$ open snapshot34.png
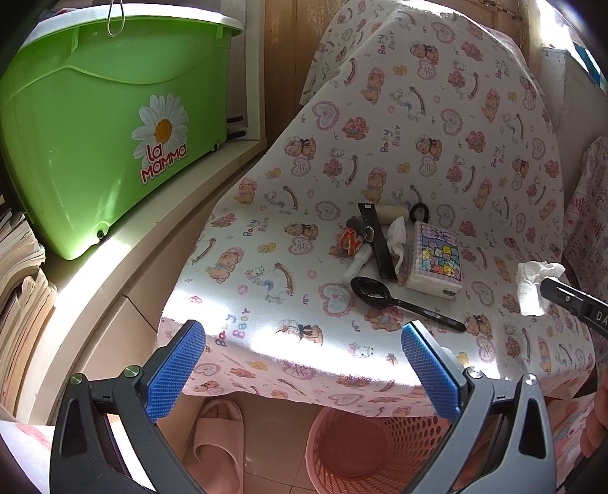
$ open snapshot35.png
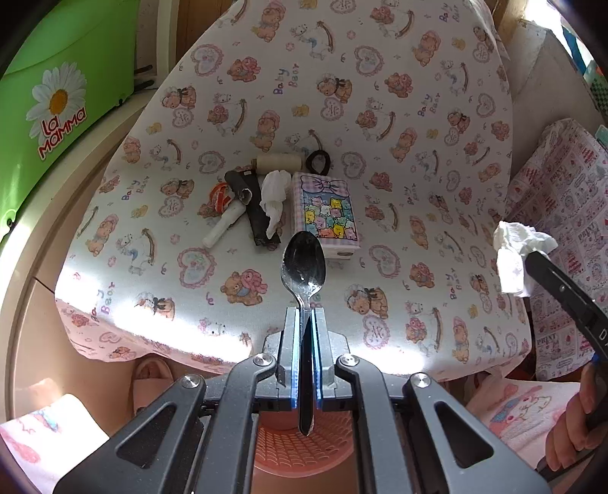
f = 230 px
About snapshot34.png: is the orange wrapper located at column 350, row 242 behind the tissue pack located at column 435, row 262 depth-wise Yes.
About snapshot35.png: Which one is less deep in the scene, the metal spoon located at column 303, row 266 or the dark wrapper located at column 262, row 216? The metal spoon is closest.
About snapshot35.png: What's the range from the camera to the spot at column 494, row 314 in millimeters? The depth is 207 millimetres.
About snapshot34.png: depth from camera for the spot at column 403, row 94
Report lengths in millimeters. The depth is 218 millimetres.
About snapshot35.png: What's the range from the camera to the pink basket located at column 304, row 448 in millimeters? It's about 329 millimetres away.
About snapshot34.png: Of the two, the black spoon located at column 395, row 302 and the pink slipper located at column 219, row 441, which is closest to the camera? That would be the black spoon.
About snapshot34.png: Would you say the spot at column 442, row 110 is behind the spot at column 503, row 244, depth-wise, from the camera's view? No.
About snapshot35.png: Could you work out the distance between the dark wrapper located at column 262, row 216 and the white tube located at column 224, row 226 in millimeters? Best guess: 34 millimetres.
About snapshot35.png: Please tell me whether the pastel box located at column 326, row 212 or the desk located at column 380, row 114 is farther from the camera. Probably the desk.
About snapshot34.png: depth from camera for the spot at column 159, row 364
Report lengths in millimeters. The depth is 68 millimetres.
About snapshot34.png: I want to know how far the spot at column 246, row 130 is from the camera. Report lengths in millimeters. Depth: 450 millimetres.
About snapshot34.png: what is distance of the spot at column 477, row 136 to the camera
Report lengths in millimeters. 215 millimetres from the camera.
